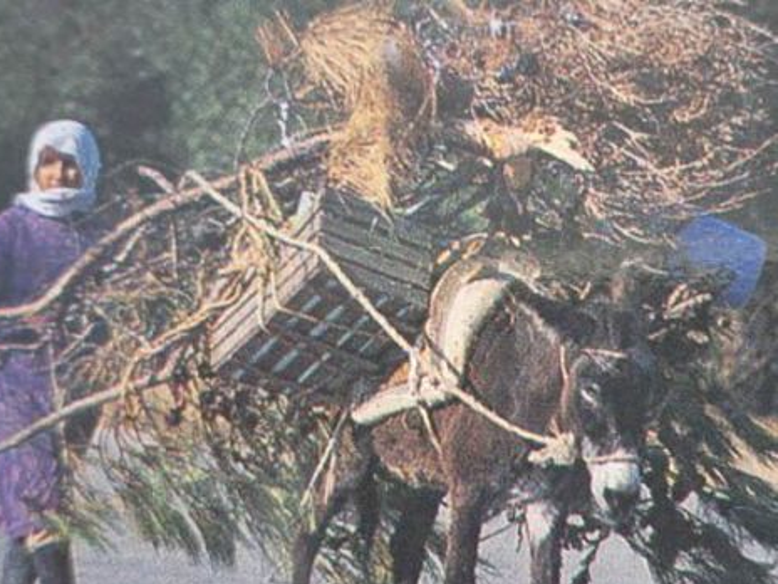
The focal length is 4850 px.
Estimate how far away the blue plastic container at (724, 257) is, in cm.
939.1
